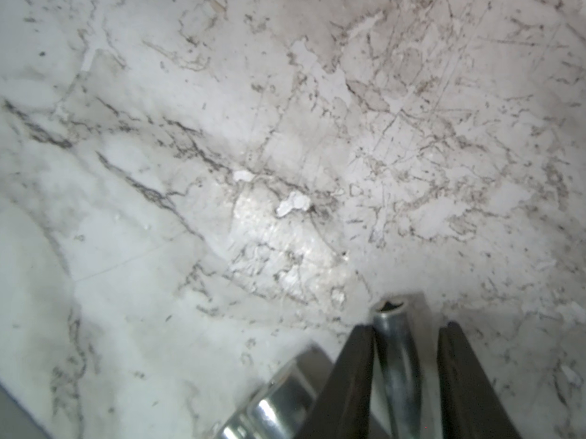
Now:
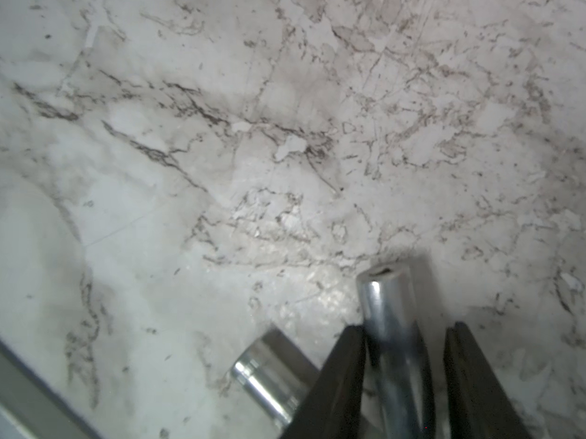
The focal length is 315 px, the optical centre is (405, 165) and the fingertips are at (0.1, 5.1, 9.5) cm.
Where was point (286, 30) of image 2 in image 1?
[297, 77]
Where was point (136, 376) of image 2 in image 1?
[121, 419]
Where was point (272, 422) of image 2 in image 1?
out of view
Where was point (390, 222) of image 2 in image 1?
[391, 294]
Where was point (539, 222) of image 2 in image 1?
[544, 311]
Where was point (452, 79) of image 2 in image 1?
[469, 152]
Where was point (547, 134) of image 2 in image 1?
[562, 222]
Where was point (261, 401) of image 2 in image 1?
out of view
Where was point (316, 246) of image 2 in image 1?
[313, 310]
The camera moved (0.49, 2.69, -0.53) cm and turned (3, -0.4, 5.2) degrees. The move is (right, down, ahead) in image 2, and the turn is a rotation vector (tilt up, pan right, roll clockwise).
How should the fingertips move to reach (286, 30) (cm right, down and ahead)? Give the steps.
Same point in image 1: (297, 77)
Lens distortion: small
Corrected for the turn = (297, 77) rotated by (-3, 0.4, -5.2) degrees = (294, 105)
Shift in y = 105 - 30 = 75 px
Pixels from centre = 105 - 165 = -60 px
Depth = (focal length * move down - pixels from centre * move ahead) / shift = (315 * 2.69 - (-60) * (-0.53)) / 75 = (847.35 - 31.8) / 75 = 815.55 / 75 = 10.9 cm
Right of the camera: about -4.1 cm
Down from the camera: about -4.4 cm
From the fingertips = (right, down, depth) - fingertips = (-4.1, -4.4, 10.9) - (0.1, 5.1, 9.5) = (-4.2, -9.5, 1.4) cm
Between the fingers? no
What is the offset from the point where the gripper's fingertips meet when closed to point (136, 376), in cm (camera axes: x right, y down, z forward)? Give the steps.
Same point in image 1: (121, 419)
Lens distortion: small
Corrected for the turn = (121, 419) rotated by (-3, 0.4, -5.2) degrees = (137, 472)
Shift in y = 472 - 376 = 96 px
Pixels from centre = 472 - 165 = 307 px
Depth = (focal length * move down - pixels from centre * move ahead) / shift = (315 * 2.69 - 307 * (-0.53)) / 96 = (847.35 - (-162.71)) / 96 = 1010.06 / 96 = 10.5 cm
Right of the camera: about -9.0 cm
Down from the camera: about 6.6 cm
From the fingertips = (right, down, depth) - fingertips = (-9.0, 6.6, 10.5) - (0.1, 5.1, 9.5) = (-9.1, 1.5, 1.0) cm
Between the fingers? no
